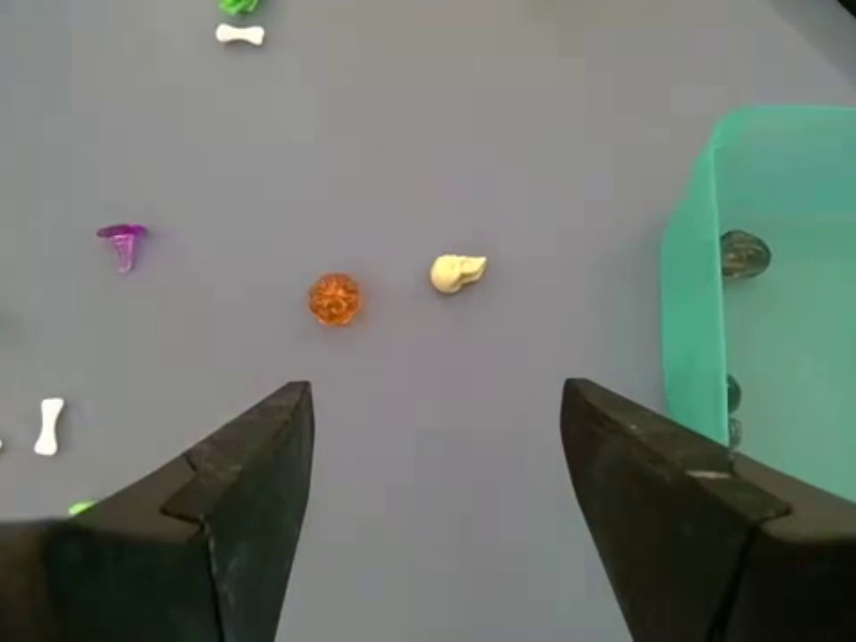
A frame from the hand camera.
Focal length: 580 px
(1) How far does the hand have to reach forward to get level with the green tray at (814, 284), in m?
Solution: About 0.136 m.
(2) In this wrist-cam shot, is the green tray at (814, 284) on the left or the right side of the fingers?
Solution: Right.
